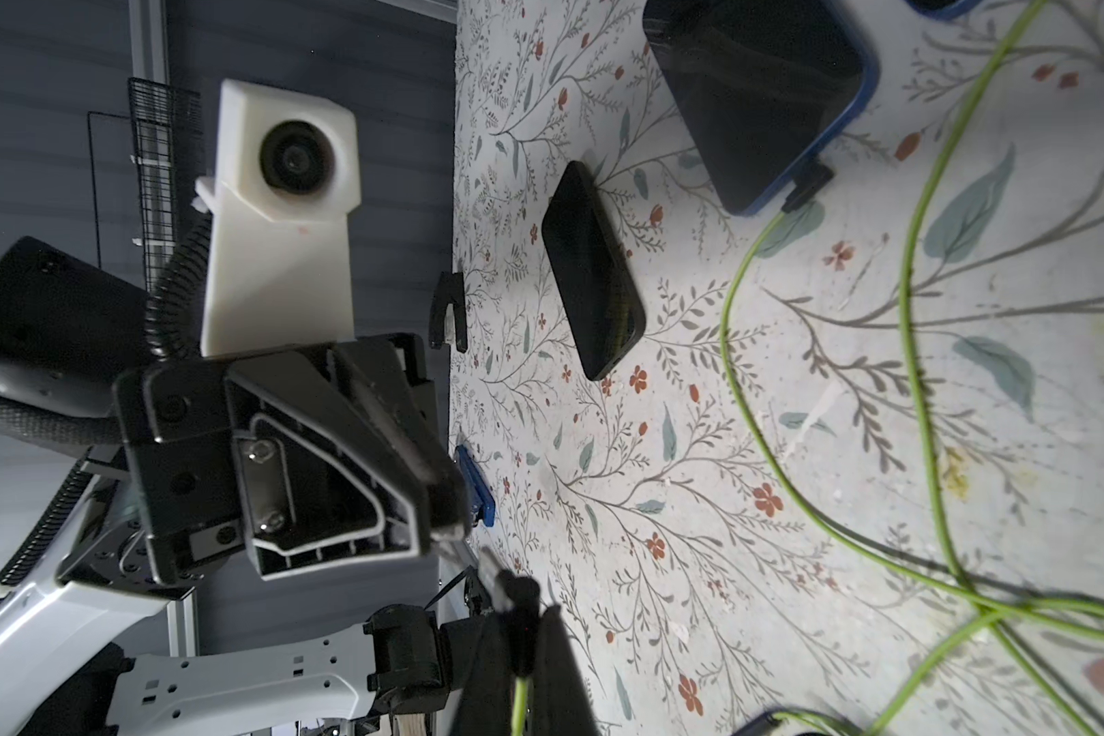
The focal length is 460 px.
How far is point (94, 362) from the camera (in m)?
0.168
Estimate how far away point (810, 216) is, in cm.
18.9
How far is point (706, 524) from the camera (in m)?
0.243
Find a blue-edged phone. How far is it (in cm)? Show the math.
Location: (765, 59)
Edge pixels: (678, 108), (854, 29)
Apparent size = √((854 - 678)² + (108 - 29)²) = 193 px
True size ≈ 8.4 cm
Depth = focal length × true size / apparent size = 460 × 8.4 / 193 = 20.0 cm
